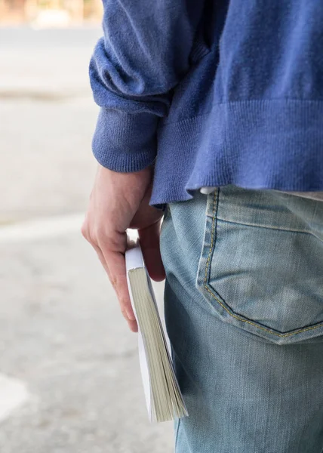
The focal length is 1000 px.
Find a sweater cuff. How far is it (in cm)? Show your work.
Position in the image: (125, 140)
Edge pixels: (93, 140), (156, 140)
Apparent size = 156 − 93 = 63 px
Real size ≈ 7.0 cm
Distance from the camera = focal length × real size ÷ apparent size = 1000 × 7.0 ÷ 63 = 111.1 cm
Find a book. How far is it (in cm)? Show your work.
Position in the image: (152, 345)
Edge pixels: (131, 248), (167, 419)
Apparent size = √((167 − 131)² + (419 − 248)²) = 175 px
Real size ≈ 19.9 cm
Distance from the camera = focal length × real size ÷ apparent size = 1000 × 19.9 ÷ 175 = 113.7 cm
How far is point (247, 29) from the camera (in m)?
0.967
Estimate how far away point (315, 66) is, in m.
0.941
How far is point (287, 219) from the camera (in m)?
1.013
